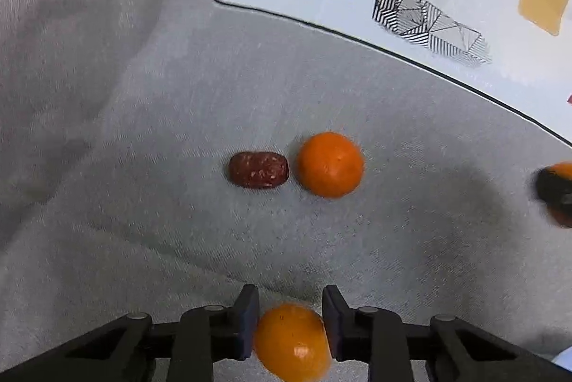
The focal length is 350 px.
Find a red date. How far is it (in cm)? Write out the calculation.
Position in the image: (258, 169)
Edges: (227, 170), (289, 170)
Span in the image = 289 - 227 = 62 px
Real span: about 3.5 cm
Distance = focal length * real span / span in the image = 350 * 3.5 / 62 = 19.8 cm
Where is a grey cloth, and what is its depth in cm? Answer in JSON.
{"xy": [114, 128], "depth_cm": 20.3}
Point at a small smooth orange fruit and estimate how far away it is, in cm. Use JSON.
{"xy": [292, 344], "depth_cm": 12.6}
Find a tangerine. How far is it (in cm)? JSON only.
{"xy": [330, 163], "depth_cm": 18.9}
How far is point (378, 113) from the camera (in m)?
0.241
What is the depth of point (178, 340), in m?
0.080
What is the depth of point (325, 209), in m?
0.209
